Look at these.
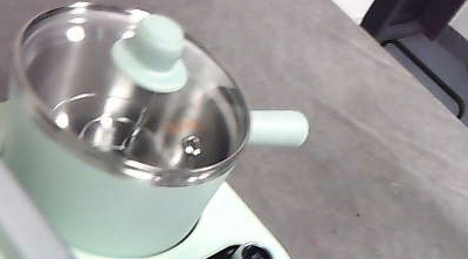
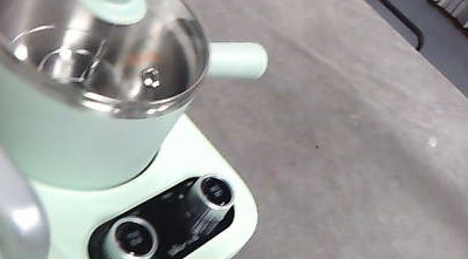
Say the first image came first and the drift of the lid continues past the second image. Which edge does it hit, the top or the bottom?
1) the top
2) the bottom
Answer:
1
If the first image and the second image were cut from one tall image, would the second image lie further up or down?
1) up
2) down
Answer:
2
